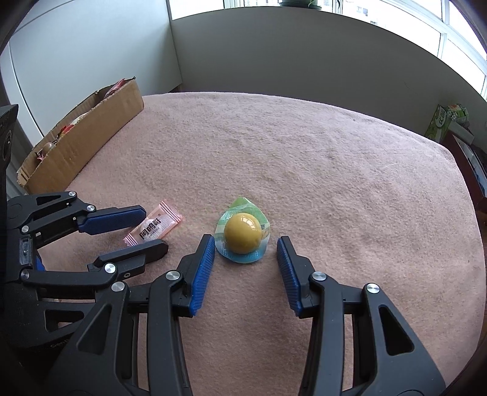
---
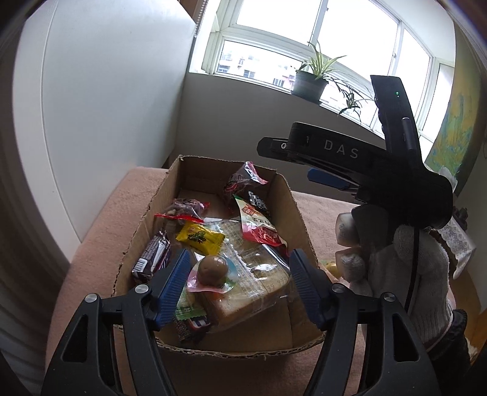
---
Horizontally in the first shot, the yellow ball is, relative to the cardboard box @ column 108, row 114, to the right.
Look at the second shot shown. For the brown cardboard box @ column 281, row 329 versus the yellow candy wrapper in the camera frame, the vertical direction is down.
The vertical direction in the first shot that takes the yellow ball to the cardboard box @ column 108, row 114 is up.
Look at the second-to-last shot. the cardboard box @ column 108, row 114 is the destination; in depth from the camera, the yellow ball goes farther
